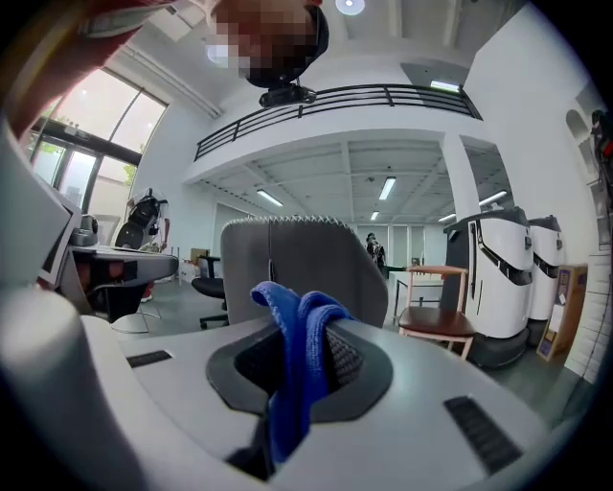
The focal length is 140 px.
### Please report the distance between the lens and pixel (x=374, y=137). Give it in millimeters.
Approx. 1645 millimeters.

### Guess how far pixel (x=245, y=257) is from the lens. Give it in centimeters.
Approx. 28.7 centimeters.

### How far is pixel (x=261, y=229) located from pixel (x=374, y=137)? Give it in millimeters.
Approx. 2228 millimeters.

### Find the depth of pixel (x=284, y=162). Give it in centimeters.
Approx. 275.6 centimeters.

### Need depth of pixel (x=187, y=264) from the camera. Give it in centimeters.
Approx. 269.4 centimeters.

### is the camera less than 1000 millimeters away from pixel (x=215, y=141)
No.

